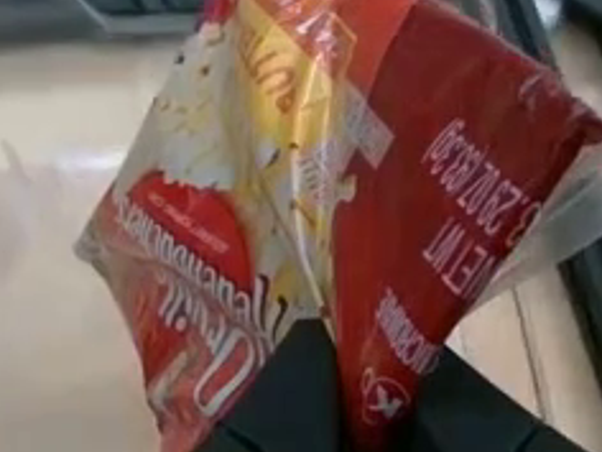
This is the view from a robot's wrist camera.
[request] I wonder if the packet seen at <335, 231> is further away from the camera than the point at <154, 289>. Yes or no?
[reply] No.
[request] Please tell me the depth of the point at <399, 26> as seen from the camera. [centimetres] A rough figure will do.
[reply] I'd estimate 11 cm.
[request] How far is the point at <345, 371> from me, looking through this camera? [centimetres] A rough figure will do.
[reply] Around 9 cm.
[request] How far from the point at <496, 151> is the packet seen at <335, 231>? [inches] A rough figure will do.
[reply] About 1 in apart.
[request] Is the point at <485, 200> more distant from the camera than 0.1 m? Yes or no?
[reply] No.
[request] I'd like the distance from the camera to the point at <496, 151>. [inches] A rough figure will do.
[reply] It's 3 in away.
